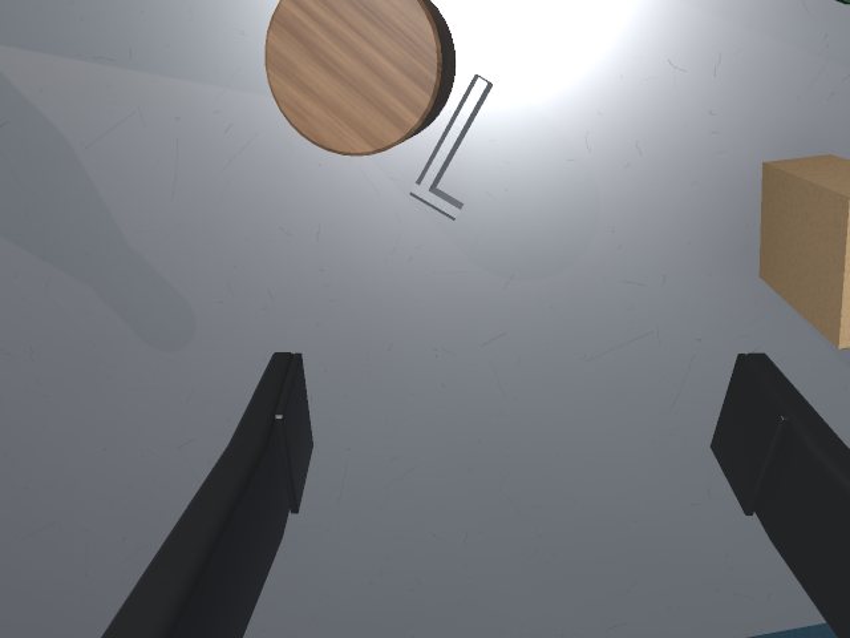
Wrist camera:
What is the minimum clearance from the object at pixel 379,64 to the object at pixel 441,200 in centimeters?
~0.4 centimeters
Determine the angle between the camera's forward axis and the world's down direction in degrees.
~23°
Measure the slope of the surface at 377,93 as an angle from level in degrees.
~0°
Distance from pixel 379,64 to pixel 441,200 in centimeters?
~6.4 centimeters
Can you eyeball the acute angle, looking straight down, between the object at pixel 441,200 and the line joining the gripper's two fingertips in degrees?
~61°
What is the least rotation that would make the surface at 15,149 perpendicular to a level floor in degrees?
~90°
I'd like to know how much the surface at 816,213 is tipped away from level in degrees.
~90°
